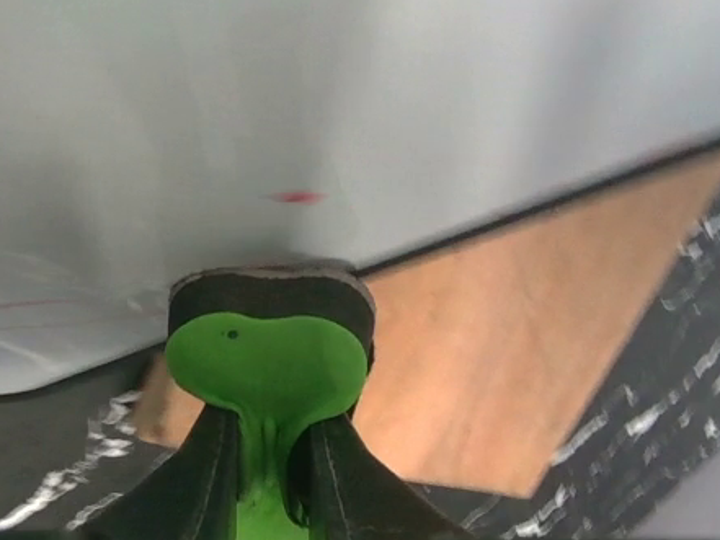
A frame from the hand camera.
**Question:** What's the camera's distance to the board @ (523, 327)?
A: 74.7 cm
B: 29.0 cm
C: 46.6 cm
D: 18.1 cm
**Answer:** B

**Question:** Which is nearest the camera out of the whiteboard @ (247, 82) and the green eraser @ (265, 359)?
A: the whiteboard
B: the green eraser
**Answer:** B

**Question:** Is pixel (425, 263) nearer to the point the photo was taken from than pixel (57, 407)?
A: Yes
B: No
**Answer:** B

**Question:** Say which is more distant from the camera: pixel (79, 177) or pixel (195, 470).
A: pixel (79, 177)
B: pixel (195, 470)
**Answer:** A

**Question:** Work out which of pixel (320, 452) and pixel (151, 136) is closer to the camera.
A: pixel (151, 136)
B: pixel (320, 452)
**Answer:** B

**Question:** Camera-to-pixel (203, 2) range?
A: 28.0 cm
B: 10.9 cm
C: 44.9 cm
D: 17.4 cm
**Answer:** D

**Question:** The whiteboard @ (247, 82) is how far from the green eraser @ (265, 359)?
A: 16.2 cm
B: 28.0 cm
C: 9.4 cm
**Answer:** C

